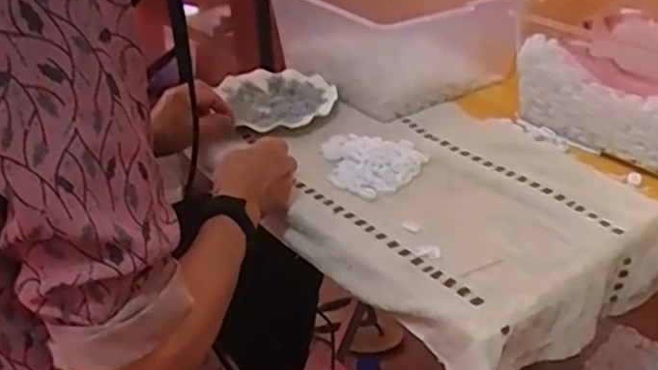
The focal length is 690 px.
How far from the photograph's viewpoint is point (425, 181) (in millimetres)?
759

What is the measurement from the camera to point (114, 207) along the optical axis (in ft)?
1.372

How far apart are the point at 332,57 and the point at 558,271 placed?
426mm

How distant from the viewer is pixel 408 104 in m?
0.887

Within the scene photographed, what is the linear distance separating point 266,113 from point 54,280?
1.654 ft

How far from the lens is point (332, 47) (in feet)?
2.970

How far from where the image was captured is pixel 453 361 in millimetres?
603

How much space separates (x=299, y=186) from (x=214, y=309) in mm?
253

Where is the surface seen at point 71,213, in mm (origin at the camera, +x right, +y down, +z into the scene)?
(-146, 16, 393)

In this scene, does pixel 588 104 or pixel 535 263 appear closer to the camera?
pixel 535 263

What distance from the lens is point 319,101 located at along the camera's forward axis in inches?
34.65

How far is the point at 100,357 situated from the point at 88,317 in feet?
0.098

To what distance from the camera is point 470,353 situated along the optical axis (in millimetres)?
576

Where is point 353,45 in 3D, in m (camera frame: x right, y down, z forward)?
(0.030, -0.171, 0.856)

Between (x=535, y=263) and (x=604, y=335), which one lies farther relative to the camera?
(x=604, y=335)

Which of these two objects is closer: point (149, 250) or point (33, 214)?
point (33, 214)

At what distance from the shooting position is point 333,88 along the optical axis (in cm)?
91.7

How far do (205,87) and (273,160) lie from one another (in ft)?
0.522

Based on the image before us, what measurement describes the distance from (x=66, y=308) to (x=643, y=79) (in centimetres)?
62.4

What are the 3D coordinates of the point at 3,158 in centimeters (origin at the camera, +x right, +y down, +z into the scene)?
(-17.1, -1.4, 36.3)

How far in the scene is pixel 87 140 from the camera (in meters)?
0.399

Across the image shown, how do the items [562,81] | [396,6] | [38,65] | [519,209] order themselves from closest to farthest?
[38,65]
[519,209]
[562,81]
[396,6]

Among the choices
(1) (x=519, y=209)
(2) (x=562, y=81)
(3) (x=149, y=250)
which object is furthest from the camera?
(2) (x=562, y=81)
